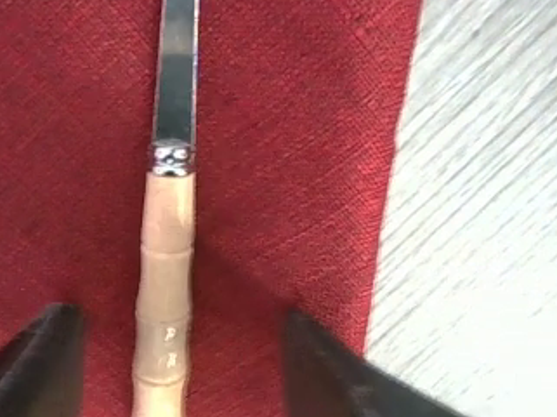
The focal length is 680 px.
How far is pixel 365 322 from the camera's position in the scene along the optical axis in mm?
160

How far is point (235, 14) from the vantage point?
12.4cm

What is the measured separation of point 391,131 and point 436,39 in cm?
1.9

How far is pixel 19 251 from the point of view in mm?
135

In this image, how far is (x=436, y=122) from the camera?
0.145 m

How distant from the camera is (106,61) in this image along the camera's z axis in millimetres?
124

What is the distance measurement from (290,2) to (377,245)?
2.16 inches

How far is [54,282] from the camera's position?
0.139m

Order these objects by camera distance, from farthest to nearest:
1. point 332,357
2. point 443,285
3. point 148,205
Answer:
point 443,285 → point 148,205 → point 332,357

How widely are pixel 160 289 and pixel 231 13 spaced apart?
57 millimetres

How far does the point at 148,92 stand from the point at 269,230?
0.038 m

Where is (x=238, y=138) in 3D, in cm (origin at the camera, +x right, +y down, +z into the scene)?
(-0.8, -1.4, 13.3)

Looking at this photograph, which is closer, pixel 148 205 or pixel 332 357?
pixel 332 357

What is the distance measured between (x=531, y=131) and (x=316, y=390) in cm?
7.3

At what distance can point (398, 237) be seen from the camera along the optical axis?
15.4 cm

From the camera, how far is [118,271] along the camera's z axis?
0.462ft

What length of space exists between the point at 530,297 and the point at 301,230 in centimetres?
6.2

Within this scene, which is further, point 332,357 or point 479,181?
point 479,181

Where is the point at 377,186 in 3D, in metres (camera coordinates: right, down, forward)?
(0.020, -0.004, 0.143)

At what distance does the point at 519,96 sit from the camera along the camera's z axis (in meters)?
0.146

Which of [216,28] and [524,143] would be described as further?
[524,143]

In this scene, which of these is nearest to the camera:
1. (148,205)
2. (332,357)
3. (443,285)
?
(332,357)

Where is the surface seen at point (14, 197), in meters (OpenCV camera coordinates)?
(-0.052, -0.002, 0.131)
